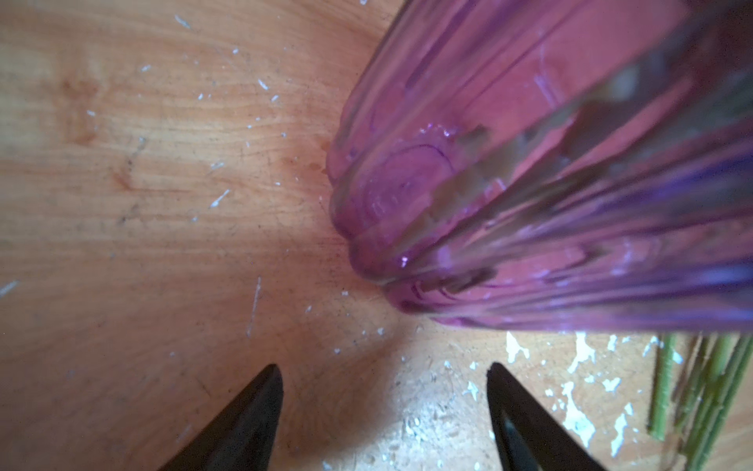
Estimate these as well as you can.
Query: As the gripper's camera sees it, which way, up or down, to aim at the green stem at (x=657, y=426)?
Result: down
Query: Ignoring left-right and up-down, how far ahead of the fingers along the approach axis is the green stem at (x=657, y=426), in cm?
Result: 2.9
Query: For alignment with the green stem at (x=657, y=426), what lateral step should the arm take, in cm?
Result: right 16.8
